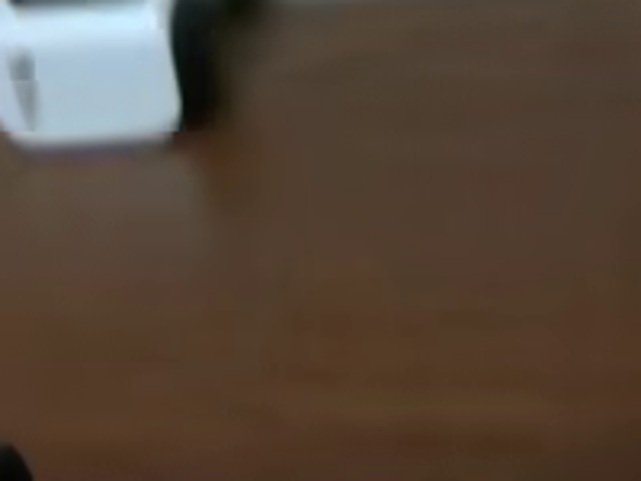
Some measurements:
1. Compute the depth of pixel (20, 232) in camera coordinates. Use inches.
18.4 inches
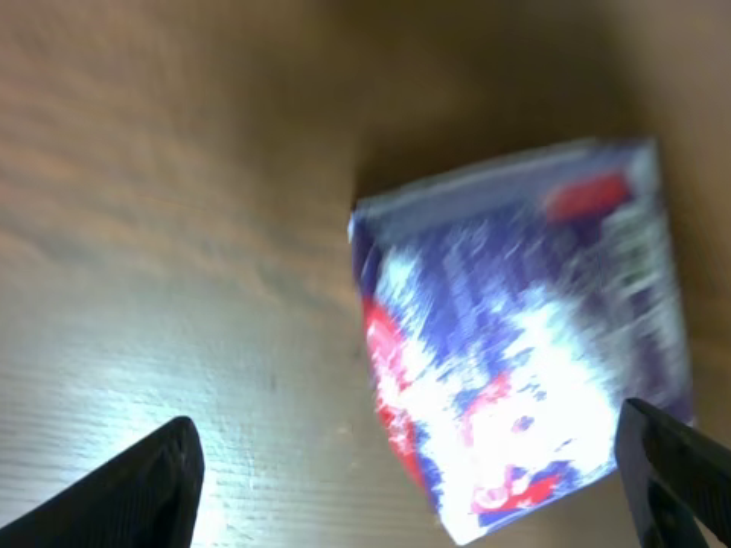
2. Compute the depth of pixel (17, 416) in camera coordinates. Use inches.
7.9 inches
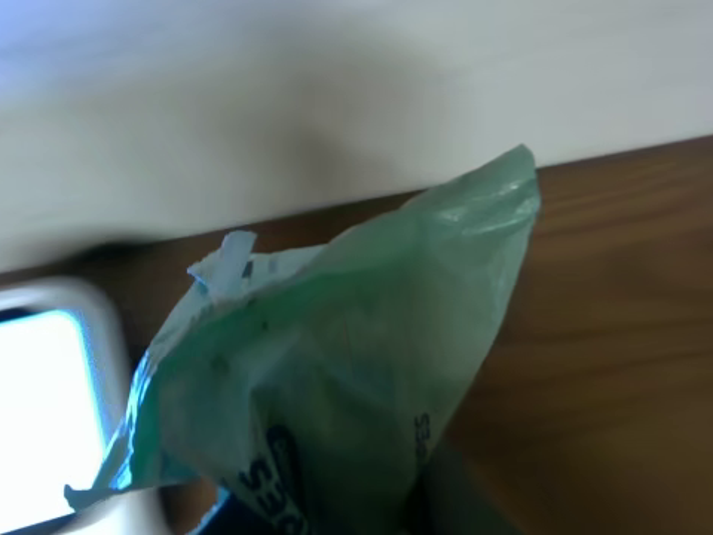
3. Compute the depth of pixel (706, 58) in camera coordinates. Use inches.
9.8 inches
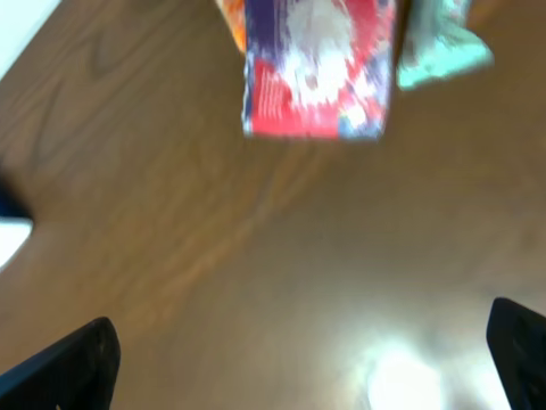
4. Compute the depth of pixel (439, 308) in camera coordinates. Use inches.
13.4 inches
